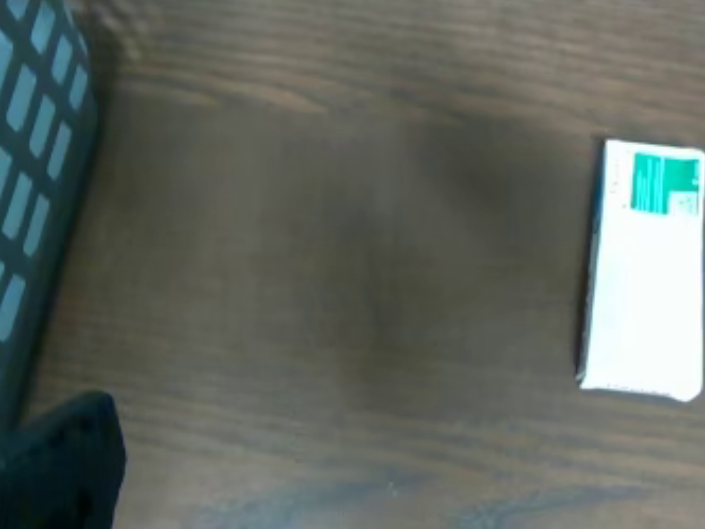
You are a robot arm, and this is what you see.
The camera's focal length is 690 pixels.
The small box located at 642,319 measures 0.051 m across.
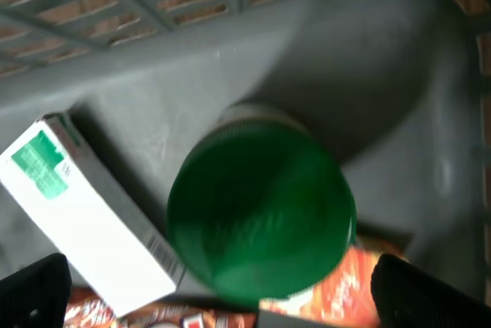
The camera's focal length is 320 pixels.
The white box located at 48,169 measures 0.052 m across.
